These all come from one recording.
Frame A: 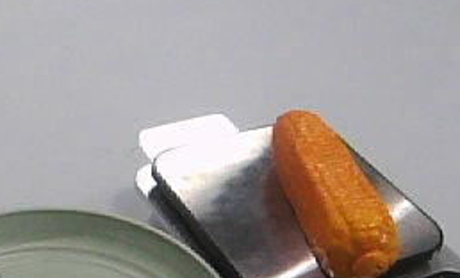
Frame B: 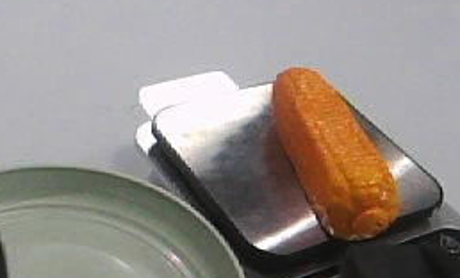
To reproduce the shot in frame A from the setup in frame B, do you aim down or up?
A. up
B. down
A.
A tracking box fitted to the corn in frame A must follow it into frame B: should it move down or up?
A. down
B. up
B.
